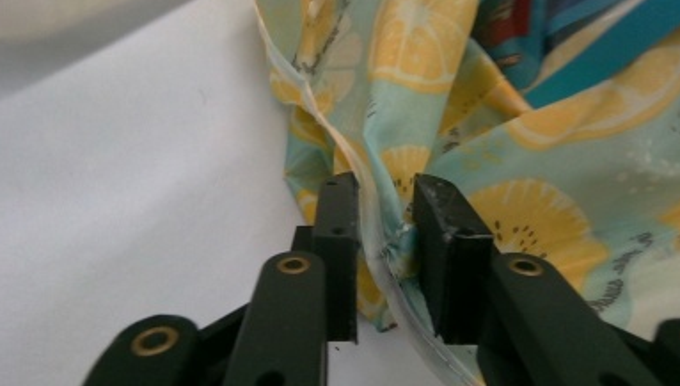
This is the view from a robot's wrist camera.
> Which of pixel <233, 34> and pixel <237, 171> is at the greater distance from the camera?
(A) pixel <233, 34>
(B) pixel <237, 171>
(A) pixel <233, 34>
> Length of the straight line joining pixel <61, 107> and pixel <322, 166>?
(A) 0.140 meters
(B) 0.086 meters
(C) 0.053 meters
(B) 0.086 meters
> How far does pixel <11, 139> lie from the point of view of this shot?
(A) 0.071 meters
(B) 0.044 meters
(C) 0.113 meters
(C) 0.113 meters
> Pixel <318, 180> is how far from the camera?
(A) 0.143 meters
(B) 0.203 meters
(A) 0.143 meters
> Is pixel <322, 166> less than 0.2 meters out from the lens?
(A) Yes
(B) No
(A) Yes
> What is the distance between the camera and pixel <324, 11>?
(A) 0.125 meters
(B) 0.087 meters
(A) 0.125 meters
